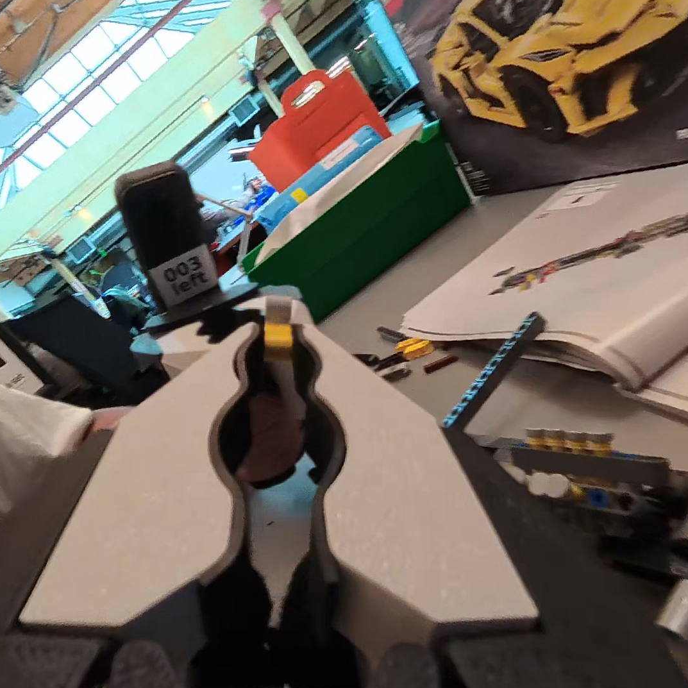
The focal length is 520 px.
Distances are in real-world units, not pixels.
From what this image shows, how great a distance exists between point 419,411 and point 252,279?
1.726 ft

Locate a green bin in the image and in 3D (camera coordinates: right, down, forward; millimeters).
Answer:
(361, 233), at (14, -125, 622)

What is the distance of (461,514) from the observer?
0.079 metres

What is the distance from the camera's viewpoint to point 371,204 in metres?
0.615

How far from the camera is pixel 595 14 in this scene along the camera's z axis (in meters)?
0.384

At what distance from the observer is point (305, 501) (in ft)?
1.064

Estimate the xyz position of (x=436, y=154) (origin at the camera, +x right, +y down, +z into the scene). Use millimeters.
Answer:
(97, -210, 619)

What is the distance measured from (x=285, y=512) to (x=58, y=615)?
28.2 cm

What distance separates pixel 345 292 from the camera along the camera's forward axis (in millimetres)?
641

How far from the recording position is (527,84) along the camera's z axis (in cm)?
47.4

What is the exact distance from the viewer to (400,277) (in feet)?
1.931

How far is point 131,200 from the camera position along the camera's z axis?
0.925 ft

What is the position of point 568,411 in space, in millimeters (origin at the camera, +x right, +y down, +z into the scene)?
(104, 34, 259)
